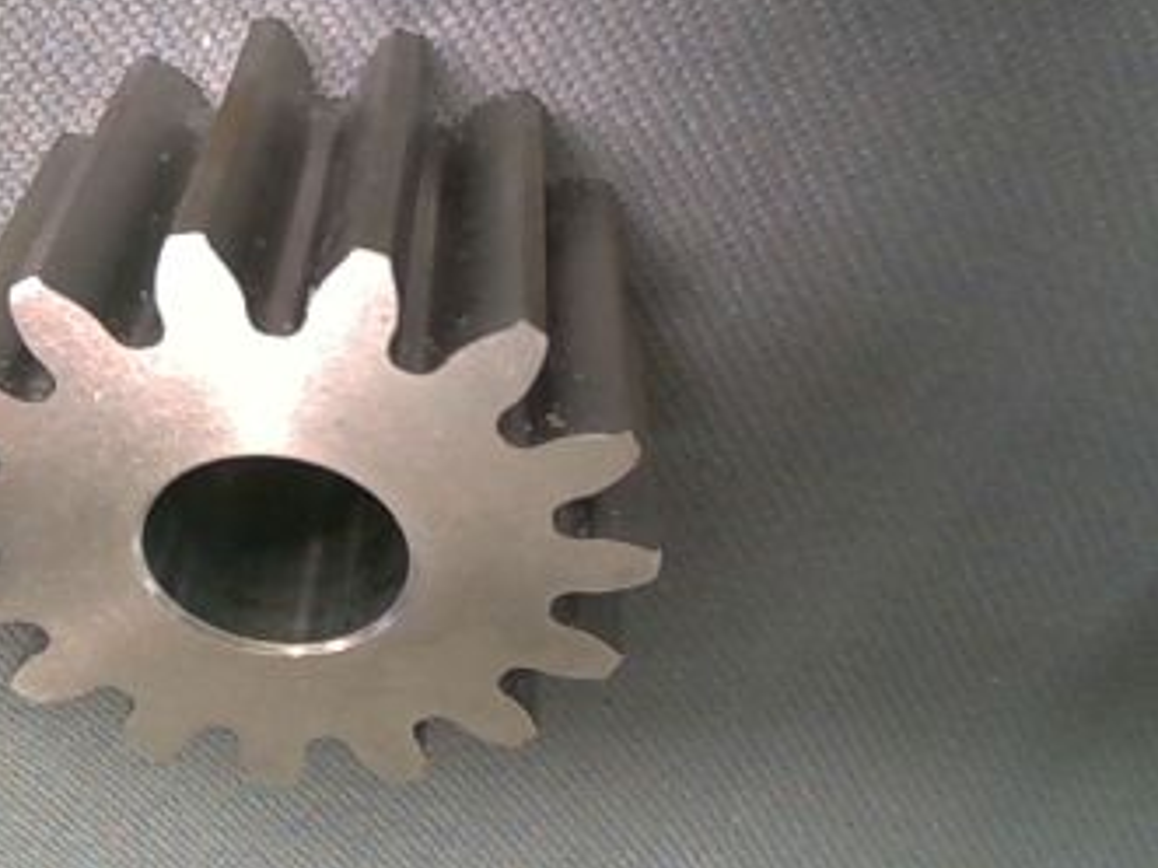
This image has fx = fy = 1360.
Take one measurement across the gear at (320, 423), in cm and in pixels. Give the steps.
Real span ≈ 4.5 cm
Endpoints: (147, 751), (491, 101)
Span in the image = √((491 − 147)² + (751 − 101)²) = 735 px
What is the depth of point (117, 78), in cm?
8.5
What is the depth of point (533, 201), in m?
0.07
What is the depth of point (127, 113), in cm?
7.9
